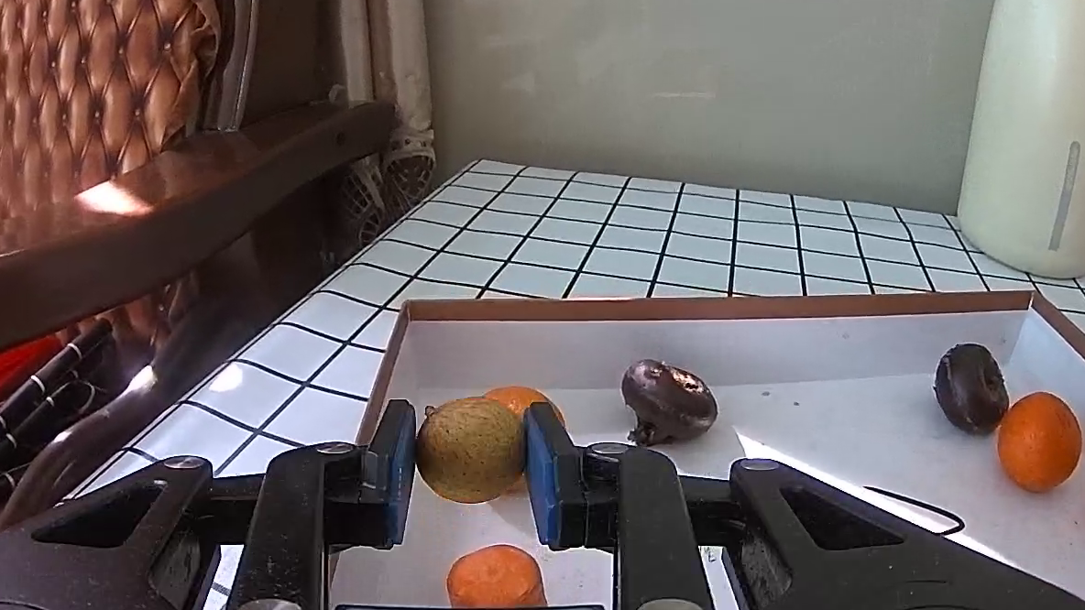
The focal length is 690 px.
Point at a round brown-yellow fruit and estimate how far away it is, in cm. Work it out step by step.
Location: (468, 446)
Opposite edges: (470, 397), (470, 503)
Apparent size = 503 - 397 = 106 px
Actual size ≈ 2.1 cm
Distance from the camera = focal length · actual size / apparent size = 690 · 2.1 / 106 = 13.7 cm
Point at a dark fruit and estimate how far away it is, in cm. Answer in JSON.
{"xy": [972, 397], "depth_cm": 23.6}
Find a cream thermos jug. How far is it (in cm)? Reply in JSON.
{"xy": [1048, 124], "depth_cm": 33.4}
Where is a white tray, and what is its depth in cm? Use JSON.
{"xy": [825, 384], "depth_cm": 29.0}
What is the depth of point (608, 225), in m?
0.484
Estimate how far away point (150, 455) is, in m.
0.266
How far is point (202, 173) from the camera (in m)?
0.408
